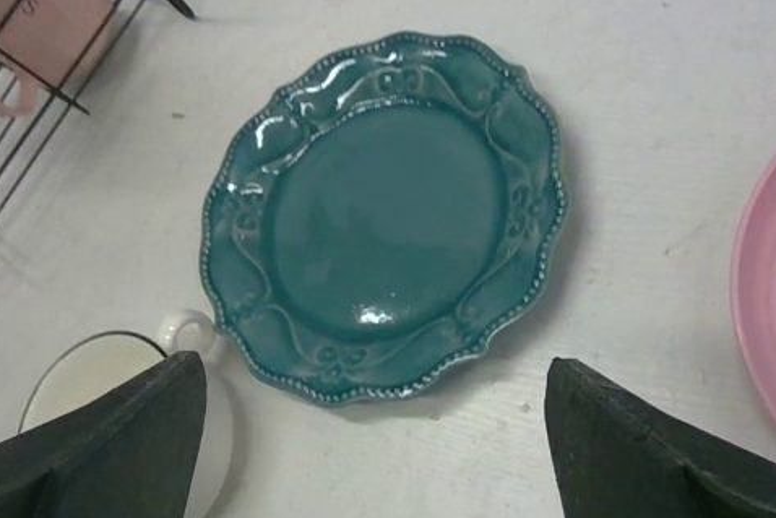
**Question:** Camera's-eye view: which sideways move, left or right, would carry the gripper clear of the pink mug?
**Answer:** right

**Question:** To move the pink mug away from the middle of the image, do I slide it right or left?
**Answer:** left

